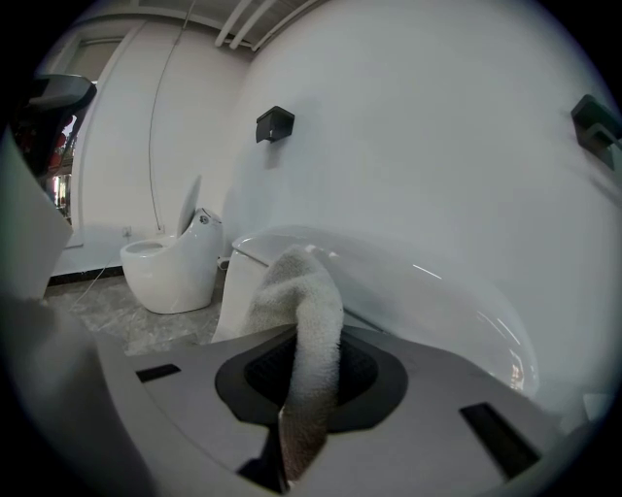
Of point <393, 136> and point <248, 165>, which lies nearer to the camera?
point <393, 136>
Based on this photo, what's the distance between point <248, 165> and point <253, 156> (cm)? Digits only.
8.2
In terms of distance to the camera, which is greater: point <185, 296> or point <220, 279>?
point <220, 279>
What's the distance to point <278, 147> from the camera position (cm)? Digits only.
66.0
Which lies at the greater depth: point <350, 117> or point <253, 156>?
point <253, 156>
